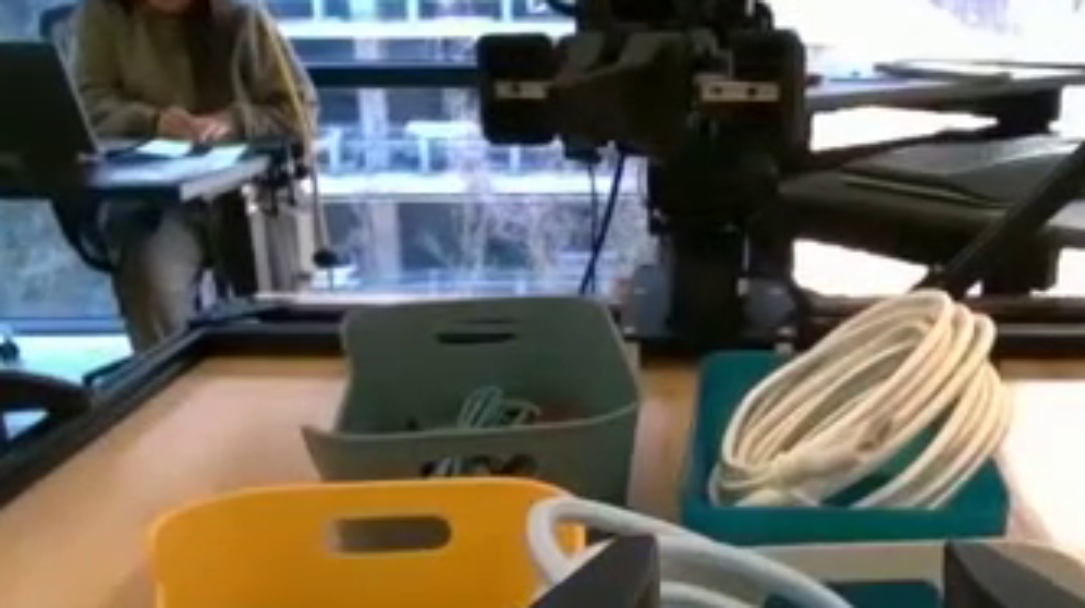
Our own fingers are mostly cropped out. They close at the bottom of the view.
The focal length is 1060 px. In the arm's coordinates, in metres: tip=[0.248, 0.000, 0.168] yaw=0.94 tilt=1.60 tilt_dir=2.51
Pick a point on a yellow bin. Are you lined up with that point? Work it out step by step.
Yellow bin: at (295, 586)
Where the gripper would land, going straight down: below the picture
Gap right in the picture ≈ -0.152 m
Gap up in the picture ≈ 0.240 m
Picture right, in the arm's axes = (cos(yaw), sin(yaw)) = (cos(0.94), sin(0.94)) = (0.590, 0.808)
Picture up, in the arm's axes = (-sin(yaw), cos(yaw)) = (-0.808, 0.590)
Move = gap right × picture right + gap up × picture up = -0.152 × (0.590, 0.808) + 0.240 × (-0.808, 0.590) = (-0.284, 0.019) m
Target = tip + move = (0.248, 0.000) + (-0.284, 0.019) = (-0.036, 0.019) m
Distance to move = √((-0.284)² + 0.019²) = 0.285 m
Lined up (within 0.02 m)? 0.285 ≥ 0.02, so no
